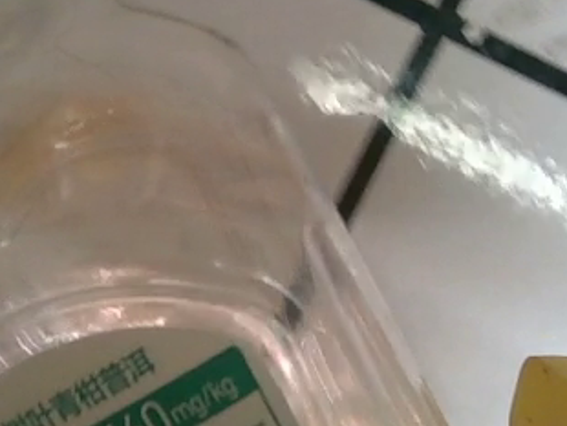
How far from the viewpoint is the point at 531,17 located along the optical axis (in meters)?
0.115

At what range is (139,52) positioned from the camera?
0.339ft

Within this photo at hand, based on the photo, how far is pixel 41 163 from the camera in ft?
0.324

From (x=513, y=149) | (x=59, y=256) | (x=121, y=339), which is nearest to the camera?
(x=121, y=339)

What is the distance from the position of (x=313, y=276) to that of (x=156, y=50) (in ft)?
0.141

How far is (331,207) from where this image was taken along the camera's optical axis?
0.118m

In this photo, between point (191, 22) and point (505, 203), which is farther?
point (505, 203)

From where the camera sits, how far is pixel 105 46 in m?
0.102

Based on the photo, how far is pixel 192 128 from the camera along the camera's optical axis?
0.350 ft

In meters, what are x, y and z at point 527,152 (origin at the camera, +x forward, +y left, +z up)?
(0.123, -0.039, 0.010)

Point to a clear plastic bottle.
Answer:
(59, 214)

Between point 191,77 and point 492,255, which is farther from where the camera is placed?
point 492,255

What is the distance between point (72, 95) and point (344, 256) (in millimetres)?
50

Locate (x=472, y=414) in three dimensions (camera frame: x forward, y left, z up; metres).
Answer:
(0.136, -0.032, -0.034)

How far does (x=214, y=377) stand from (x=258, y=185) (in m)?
0.044

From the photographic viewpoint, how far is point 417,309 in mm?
128

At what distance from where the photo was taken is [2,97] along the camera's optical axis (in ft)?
0.320
